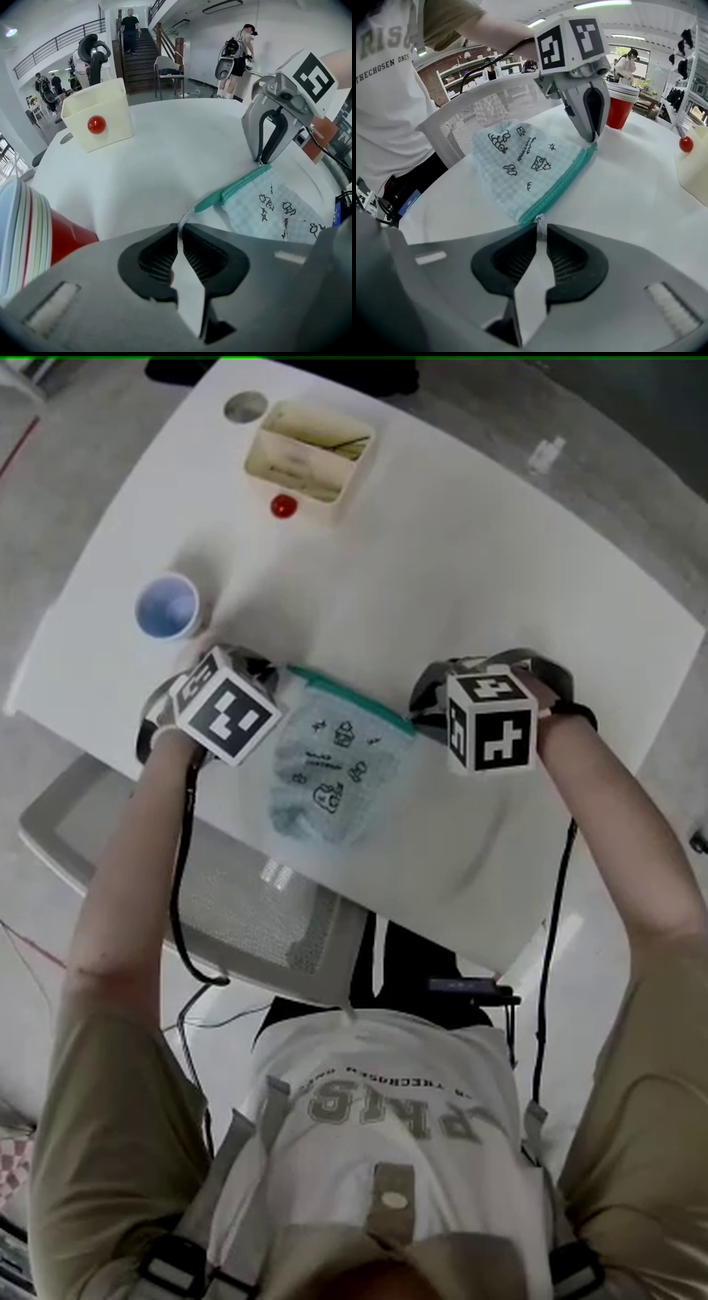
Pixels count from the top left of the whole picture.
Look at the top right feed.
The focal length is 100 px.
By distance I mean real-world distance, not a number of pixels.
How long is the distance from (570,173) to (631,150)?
0.144 meters

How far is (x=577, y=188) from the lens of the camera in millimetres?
125

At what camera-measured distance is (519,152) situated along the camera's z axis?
0.169 metres

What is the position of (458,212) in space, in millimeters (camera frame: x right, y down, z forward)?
(-115, 57, 140)

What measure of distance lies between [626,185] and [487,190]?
202 millimetres

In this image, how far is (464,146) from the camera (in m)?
0.258

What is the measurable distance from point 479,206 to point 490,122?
24.8 centimetres

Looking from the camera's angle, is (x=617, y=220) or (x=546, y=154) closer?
(x=617, y=220)

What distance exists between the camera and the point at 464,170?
0.641ft

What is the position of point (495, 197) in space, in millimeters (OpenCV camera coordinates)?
(-50, 29, 136)

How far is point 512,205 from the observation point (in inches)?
4.81

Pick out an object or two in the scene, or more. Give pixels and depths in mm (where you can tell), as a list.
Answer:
- green zip [558,186]: 125 mm
- cream box [706,166]
- light blue checked pouch [521,161]: 162 mm

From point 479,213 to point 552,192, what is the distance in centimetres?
10.3

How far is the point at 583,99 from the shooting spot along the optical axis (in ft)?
0.396

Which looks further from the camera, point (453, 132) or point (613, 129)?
point (453, 132)

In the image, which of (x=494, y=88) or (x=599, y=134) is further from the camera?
(x=494, y=88)

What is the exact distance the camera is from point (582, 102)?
123 millimetres

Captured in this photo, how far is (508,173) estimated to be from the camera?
15.6 centimetres
